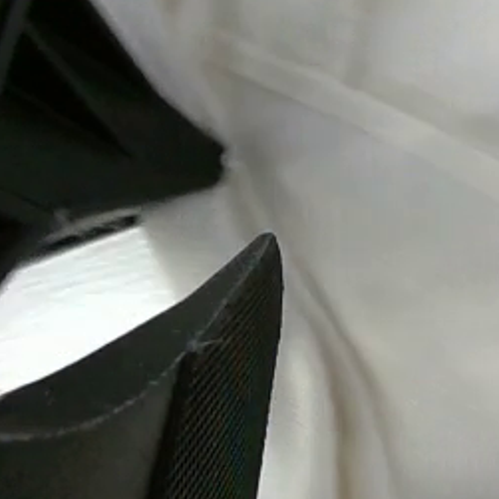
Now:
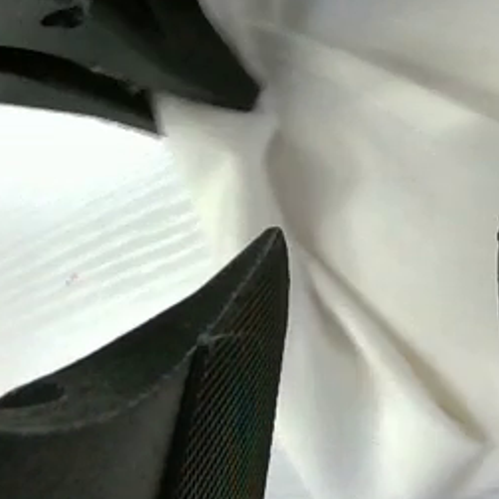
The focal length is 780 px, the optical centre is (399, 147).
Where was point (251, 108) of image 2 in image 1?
moved
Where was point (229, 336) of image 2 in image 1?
on the gripper
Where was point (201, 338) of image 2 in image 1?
on the gripper
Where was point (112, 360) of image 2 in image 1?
on the gripper
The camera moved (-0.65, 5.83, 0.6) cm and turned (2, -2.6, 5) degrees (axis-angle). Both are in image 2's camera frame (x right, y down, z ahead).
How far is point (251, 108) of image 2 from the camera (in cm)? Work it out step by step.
In image 1: it moved, so can't triangulate
Depth by eye ≈ 22.5 cm
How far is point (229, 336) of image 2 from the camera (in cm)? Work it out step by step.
In image 1: it moves with the camera, so can't triangulate
Depth by eye ≈ 10.0 cm
